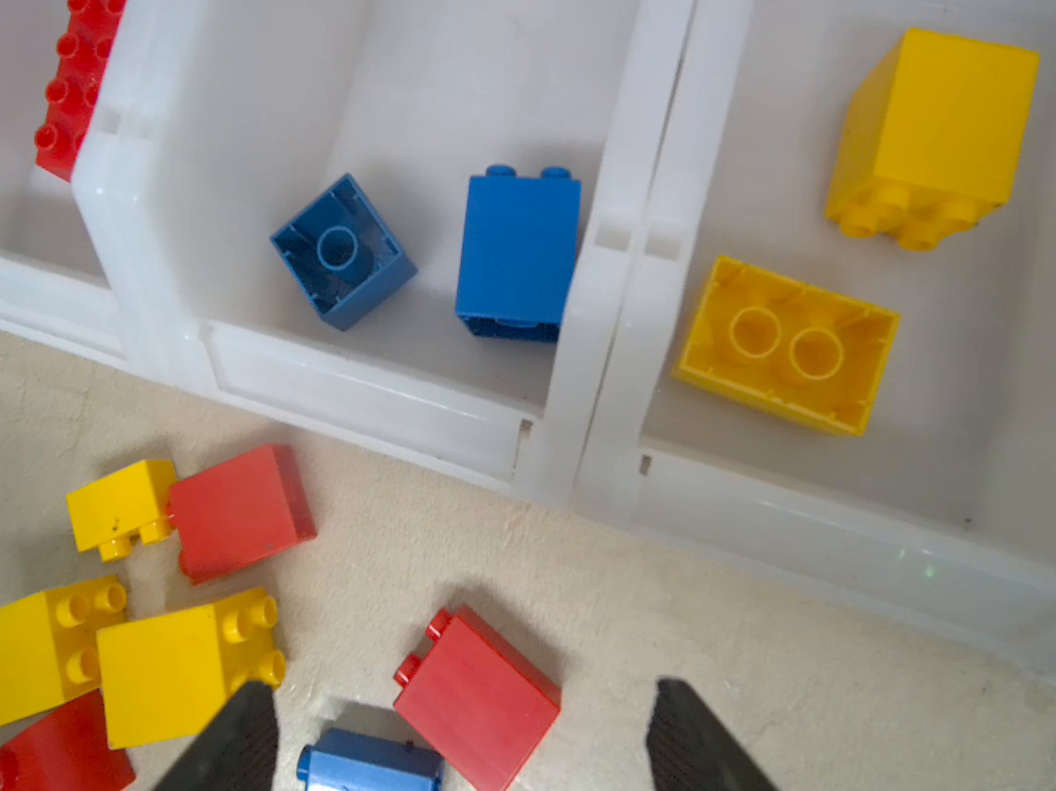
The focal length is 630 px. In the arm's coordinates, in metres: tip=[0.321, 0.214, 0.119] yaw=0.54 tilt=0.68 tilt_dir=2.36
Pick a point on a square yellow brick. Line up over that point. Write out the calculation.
Square yellow brick: at (939, 110)
Spot straight below the gripper: (522, 606)
Offset right in the picture ≈ 0.112 m
Offset up in the picture ≈ 0.121 m
Picture right, in the arm's axes = (cos(yaw), sin(yaw)) = (cos(0.54), sin(0.54)) = (0.858, 0.514)
Picture up, in the arm's axes = (-sin(yaw), cos(yaw)) = (-0.514, 0.858)
Move = offset right · picture right + offset up · picture up = 0.112 · (0.858, 0.514) + 0.121 · (-0.514, 0.858) = (0.034, 0.161) m
Target = tip + move = (0.321, 0.214) + (0.034, 0.161) = (0.355, 0.375) m
Distance to move = √(0.034² + 0.161²) = 0.165 m
Lined up already (within 0.02 m)? 0.165 ≥ 0.02, so no
